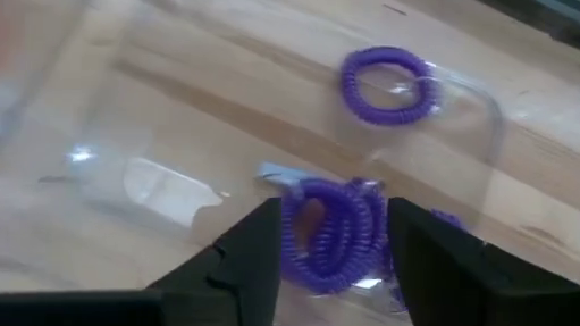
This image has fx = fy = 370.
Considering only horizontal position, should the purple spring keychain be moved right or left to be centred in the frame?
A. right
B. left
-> B. left
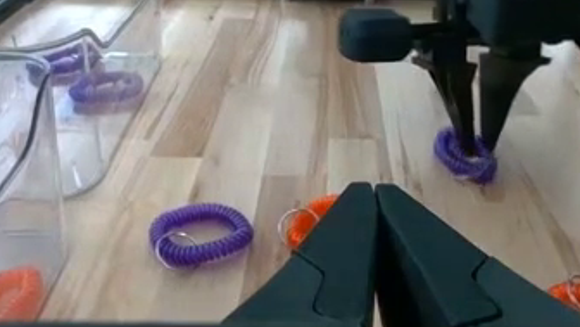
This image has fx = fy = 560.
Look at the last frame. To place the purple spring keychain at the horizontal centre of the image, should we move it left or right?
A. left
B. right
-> B. right
